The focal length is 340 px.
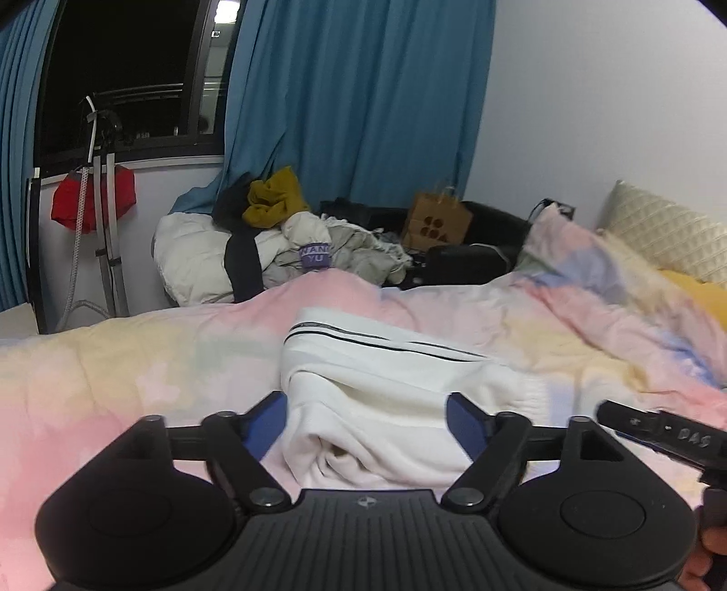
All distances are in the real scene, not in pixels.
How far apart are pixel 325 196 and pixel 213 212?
645 millimetres

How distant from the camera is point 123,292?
1133 millimetres

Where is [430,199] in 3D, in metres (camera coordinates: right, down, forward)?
(0.312, -0.612, 1.663)

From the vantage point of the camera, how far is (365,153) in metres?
1.602

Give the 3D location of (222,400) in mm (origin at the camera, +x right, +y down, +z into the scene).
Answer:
(-205, 115, 430)

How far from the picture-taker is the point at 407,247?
1747 mm

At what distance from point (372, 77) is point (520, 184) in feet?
3.264

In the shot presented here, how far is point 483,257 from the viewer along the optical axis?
4.149 feet

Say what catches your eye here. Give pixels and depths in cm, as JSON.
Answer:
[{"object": "pastel bedspread", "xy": [136, 373], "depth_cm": 42.8}, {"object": "white garment", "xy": [386, 396], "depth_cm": 37.6}]

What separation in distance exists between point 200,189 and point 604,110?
1.917m

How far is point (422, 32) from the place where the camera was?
1368mm

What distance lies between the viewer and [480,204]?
1775 mm

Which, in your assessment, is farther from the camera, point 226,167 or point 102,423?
point 226,167

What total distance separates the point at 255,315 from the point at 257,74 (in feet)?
3.996

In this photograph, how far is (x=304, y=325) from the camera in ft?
1.589

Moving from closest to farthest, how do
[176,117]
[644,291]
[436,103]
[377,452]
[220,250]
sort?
[377,452] → [644,291] → [220,250] → [176,117] → [436,103]

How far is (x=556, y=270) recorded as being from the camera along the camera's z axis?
1.027 m

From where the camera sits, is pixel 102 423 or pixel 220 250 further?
pixel 220 250
